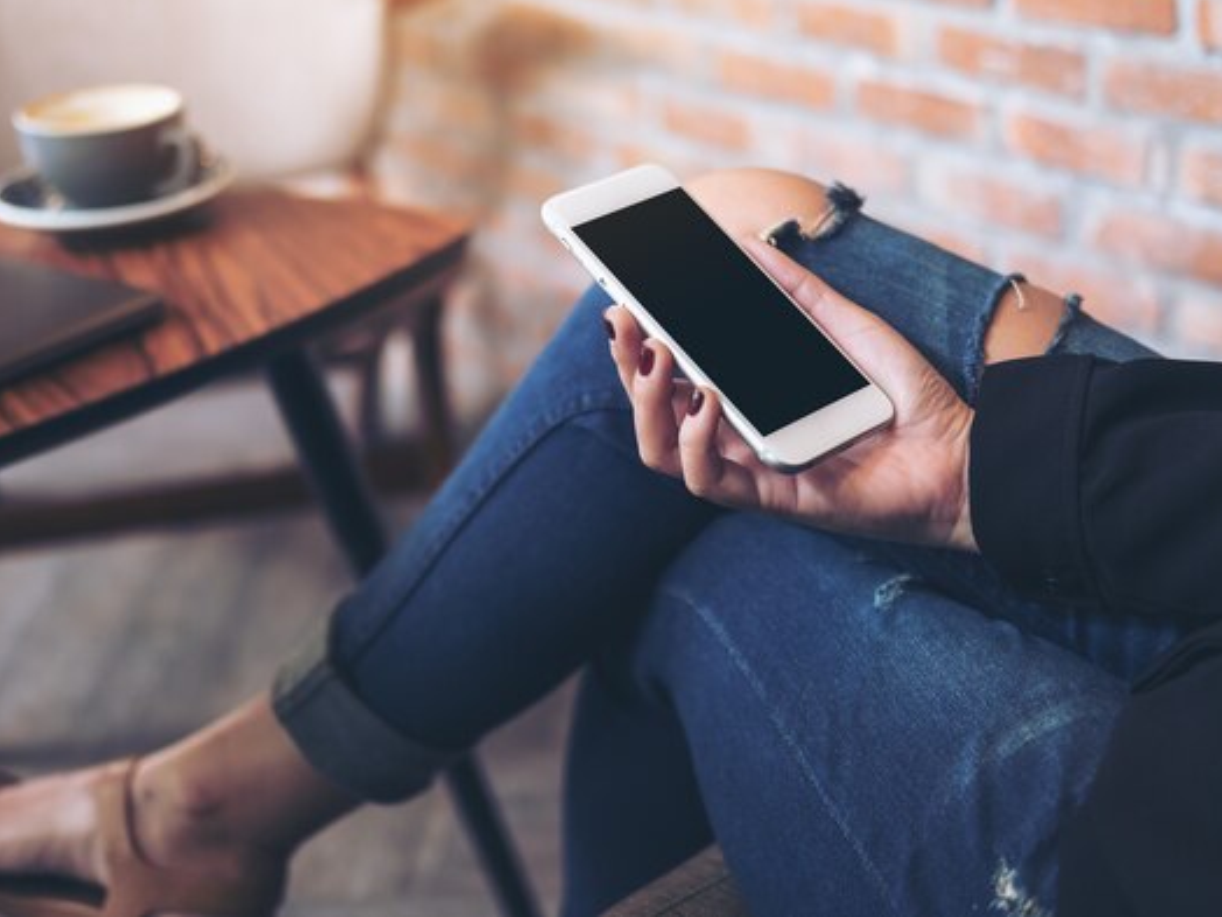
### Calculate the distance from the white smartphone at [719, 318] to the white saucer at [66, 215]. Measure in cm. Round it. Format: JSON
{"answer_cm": 40}

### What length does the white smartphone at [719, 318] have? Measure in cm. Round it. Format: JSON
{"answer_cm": 15}

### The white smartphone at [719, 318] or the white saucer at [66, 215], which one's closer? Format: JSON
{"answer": "white smartphone"}

